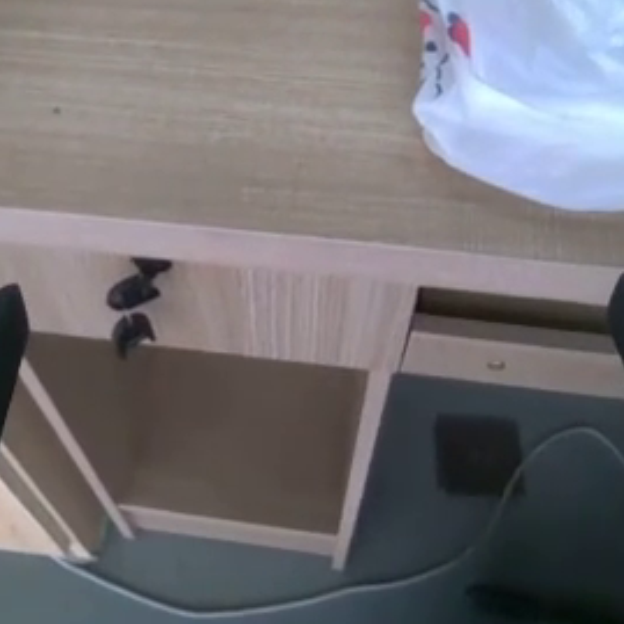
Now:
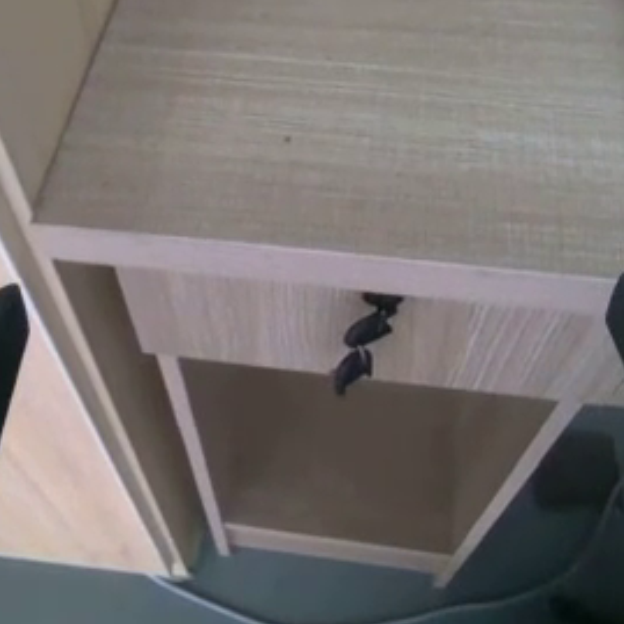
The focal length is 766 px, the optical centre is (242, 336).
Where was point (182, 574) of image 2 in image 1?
[84, 556]
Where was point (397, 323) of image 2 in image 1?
[169, 288]
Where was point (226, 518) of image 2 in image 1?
[120, 500]
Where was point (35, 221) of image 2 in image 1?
out of view
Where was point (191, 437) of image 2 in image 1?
[52, 412]
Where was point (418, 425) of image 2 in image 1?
[315, 409]
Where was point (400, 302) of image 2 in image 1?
[169, 267]
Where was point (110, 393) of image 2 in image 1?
out of view
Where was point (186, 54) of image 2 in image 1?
out of view
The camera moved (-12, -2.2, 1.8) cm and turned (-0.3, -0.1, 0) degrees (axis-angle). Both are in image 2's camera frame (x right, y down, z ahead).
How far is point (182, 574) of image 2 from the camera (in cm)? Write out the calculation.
Match in image 1: (84, 556)
Lens distortion: small
Corrected for the turn = (84, 556) rotated by (0.3, 0.1, 0) degrees = (86, 552)
Shift in x = 86 - 182 = -96 px
Pixels from centre = 86 - 242 = -156 px
Depth = (focal length × move right - pixels from centre × move ahead) / shift = (766 × (-12) - (-156) × 1.8) / (-96) = (-9192 - (-280.8)) / (-96) = -8911.2 / (-96) = 92.8 cm
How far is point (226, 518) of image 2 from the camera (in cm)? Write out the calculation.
Match in image 1: (120, 500)
Lens distortion: small
Corrected for the turn = (120, 500) rotated by (0.3, 0.1, 0) degrees = (122, 496)
Shift in x = 122 - 226 = -104 px
Pixels from centre = 122 - 242 = -120 px
Depth = (focal length × move right - pixels from centre × move ahead) / shift = (766 × (-12) - (-120) × 1.8) / (-104) = (-9192 - (-216)) / (-104) = -8976 / (-104) = 86.3 cm
